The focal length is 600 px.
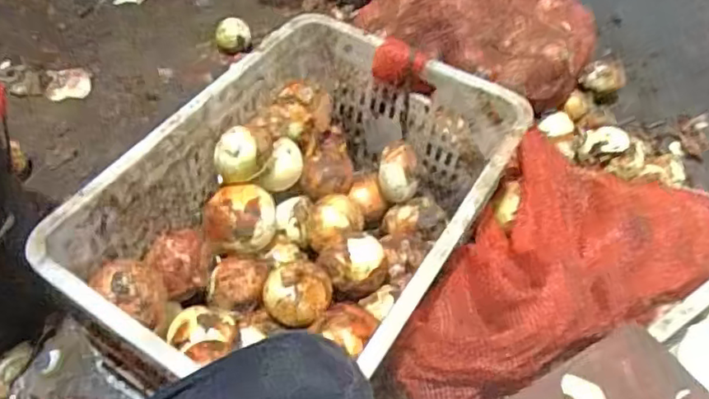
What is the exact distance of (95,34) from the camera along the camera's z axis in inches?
49.32

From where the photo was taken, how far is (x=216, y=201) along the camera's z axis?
2.554 ft

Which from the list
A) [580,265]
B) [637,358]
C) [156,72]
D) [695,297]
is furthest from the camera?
[156,72]

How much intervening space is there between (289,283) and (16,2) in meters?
1.046

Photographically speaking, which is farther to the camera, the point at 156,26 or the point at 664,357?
the point at 156,26

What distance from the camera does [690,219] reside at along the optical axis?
83.6 centimetres

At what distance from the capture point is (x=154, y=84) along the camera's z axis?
1.151 meters

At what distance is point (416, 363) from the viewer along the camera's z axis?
2.139 ft

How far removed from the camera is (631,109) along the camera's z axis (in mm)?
1209

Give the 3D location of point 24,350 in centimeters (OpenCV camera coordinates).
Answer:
(-44.1, 20.2, 76.1)

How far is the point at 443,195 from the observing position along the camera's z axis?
0.960m

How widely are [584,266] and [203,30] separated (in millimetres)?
894

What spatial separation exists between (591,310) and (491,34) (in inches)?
18.61

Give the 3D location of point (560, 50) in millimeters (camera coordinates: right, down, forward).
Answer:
(327, -238, 985)

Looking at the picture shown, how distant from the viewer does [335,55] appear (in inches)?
35.20

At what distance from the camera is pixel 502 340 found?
23.66 inches

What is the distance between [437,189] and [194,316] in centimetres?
44.4

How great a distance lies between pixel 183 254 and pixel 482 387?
0.383m

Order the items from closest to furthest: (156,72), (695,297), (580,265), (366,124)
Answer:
(695,297) → (580,265) → (366,124) → (156,72)

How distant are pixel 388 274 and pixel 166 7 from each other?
0.876m

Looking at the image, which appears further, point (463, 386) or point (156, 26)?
point (156, 26)

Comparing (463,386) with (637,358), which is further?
(463,386)

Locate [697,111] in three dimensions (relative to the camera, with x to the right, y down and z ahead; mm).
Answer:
(681, -175, 1250)
